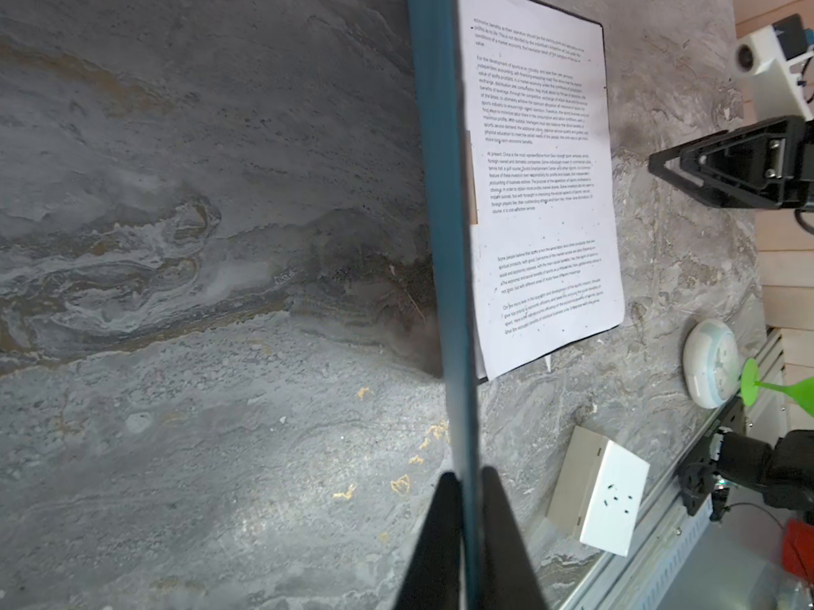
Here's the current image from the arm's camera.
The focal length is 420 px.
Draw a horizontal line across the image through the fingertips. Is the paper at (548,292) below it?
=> No
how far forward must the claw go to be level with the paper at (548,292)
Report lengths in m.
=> 0.271 meters
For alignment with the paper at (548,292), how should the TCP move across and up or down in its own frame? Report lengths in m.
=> 0.080 meters right / 0.118 meters down
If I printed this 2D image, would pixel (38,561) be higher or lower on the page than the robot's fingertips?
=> Lower
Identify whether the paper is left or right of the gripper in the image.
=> Right
